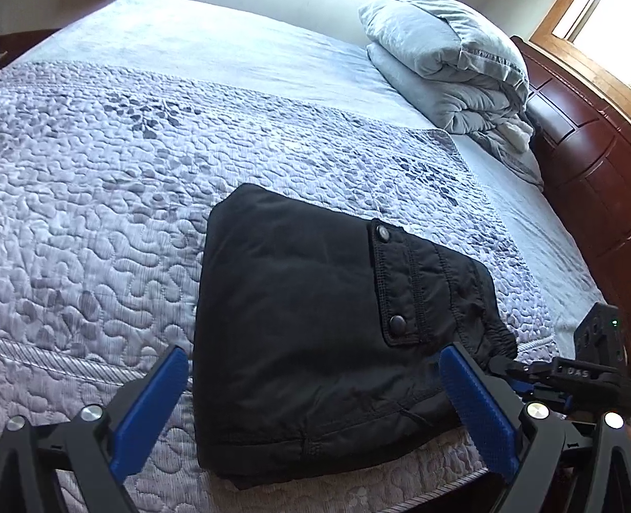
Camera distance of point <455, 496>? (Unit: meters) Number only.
0.265

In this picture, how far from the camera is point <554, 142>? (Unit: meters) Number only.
1.086

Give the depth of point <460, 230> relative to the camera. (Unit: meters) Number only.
0.577

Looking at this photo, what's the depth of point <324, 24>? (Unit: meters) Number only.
1.629

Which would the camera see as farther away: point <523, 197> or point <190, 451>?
point <523, 197>

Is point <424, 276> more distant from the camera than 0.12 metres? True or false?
true

